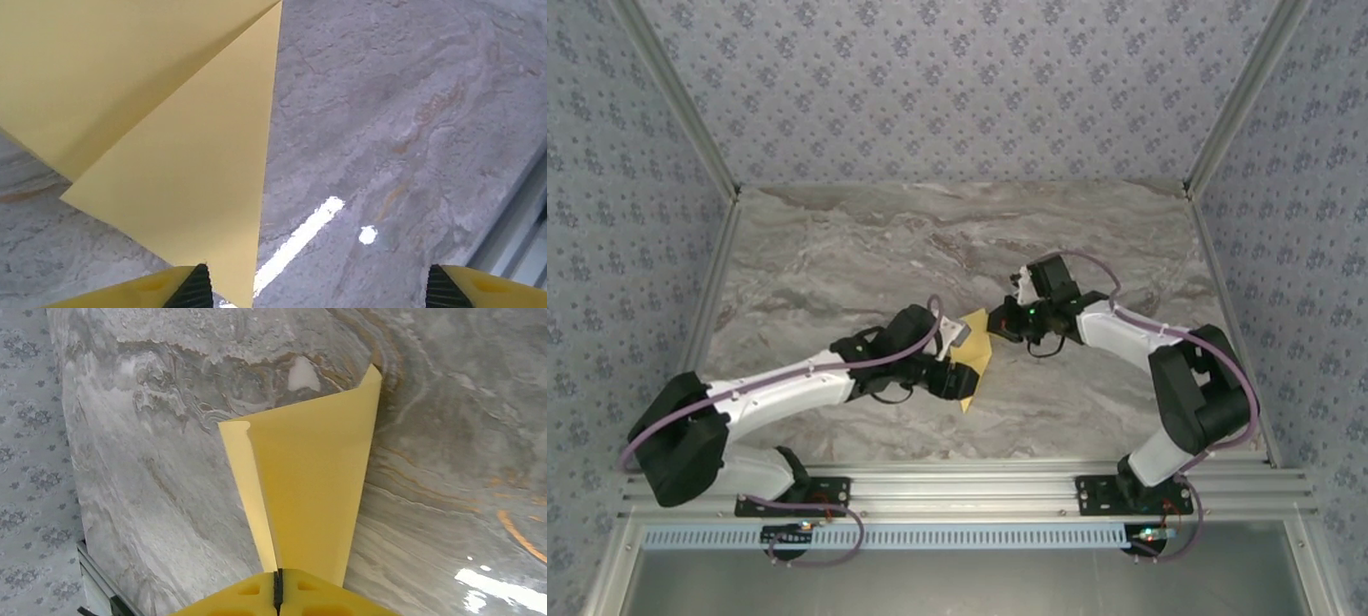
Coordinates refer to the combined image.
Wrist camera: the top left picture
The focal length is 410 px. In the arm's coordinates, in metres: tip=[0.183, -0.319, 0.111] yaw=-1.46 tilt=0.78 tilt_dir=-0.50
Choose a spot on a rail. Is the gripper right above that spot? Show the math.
Rail: pixel (531, 166)
Where the gripper would land: (218, 252)
Offset right in the image ≈ 0.234 m
Offset up in the image ≈ 0.045 m
Image right, in the arm's axes = (cos(yaw), sin(yaw)) = (cos(-1.46), sin(-1.46)) = (0.111, -0.994)
Image up, in the arm's axes = (-sin(yaw), cos(yaw)) = (0.994, 0.111)
Move = offset right × image right + offset up × image up = 0.234 × (0.111, -0.994) + 0.045 × (0.994, 0.111) = (0.071, -0.228) m
Target = tip + move = (0.183, -0.319) + (0.071, -0.228) = (0.254, -0.547) m
Length of the move = √(0.071² + (-0.228)²) = 0.239 m
Lined up (within 0.02 m)? 0.239 ≥ 0.02, so no
